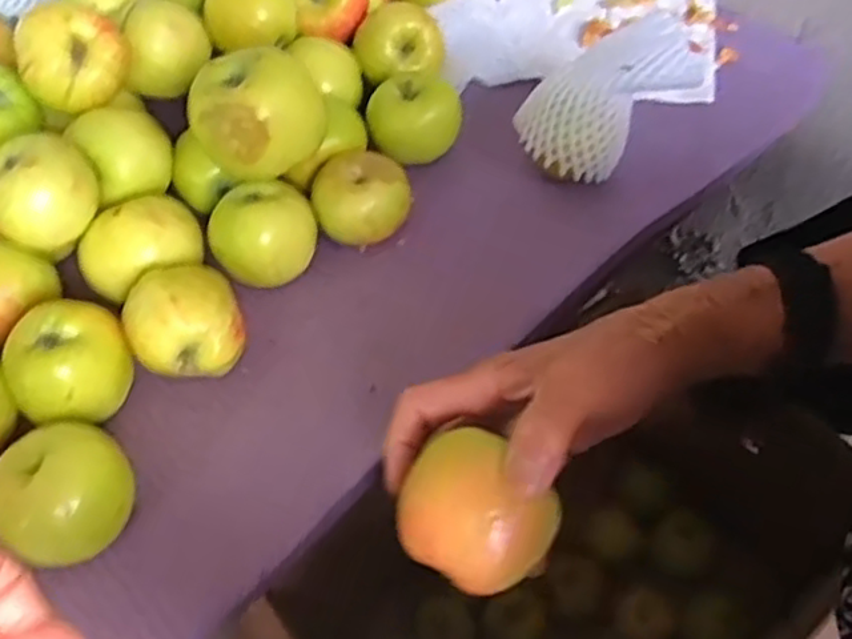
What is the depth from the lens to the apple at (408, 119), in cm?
55.0
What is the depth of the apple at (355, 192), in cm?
50.8
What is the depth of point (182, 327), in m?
0.424
